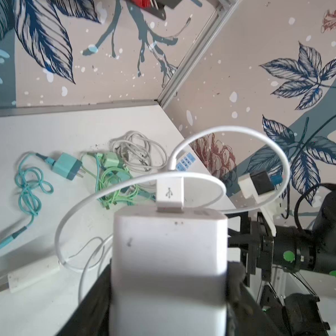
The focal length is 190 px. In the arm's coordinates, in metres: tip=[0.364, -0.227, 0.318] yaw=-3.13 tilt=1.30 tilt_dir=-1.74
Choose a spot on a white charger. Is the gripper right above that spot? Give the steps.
White charger: pixel (169, 261)
Going straight down, the gripper lands at: (164, 273)
Offset right in the picture ≈ -0.011 m (measured parallel to the ground, though from here the point appears right of the landing spot)
Offset up in the picture ≈ -0.003 m
Picture right, in the arm's axes = (cos(yaw), sin(yaw)) = (cos(-3.13), sin(-3.13)) = (-1.000, -0.012)
Picture up, in the arm's axes = (-sin(yaw), cos(yaw)) = (0.012, -1.000)
Move = offset right × picture right + offset up × picture up = -0.011 × (-1.000, -0.012) + (-0.003) × (0.012, -1.000) = (0.011, 0.003) m
Target = tip + move = (0.364, -0.227) + (0.011, 0.003) = (0.375, -0.224) m
Length of the move = √(0.011² + 0.003²) = 0.011 m
Lined up (within 0.02 m)? 0.011 < 0.02, so yes
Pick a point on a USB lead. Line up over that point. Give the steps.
USB lead: pixel (169, 192)
Going straight down, the gripper lands at: (164, 273)
Offset right in the picture ≈ -0.015 m (measured parallel to the ground, though from here the point appears right of the landing spot)
Offset up in the picture ≈ 0.024 m
Picture right, in the arm's axes = (cos(yaw), sin(yaw)) = (cos(-3.13), sin(-3.13)) = (-1.000, -0.012)
Picture up, in the arm's axes = (-sin(yaw), cos(yaw)) = (0.012, -1.000)
Move = offset right × picture right + offset up × picture up = -0.015 × (-1.000, -0.012) + 0.024 × (0.012, -1.000) = (0.015, -0.024) m
Target = tip + move = (0.364, -0.227) + (0.015, -0.024) = (0.379, -0.251) m
Length of the move = √(0.015² + (-0.024)²) = 0.028 m
Already lined up (within 0.02 m)? 0.028 ≥ 0.02, so no
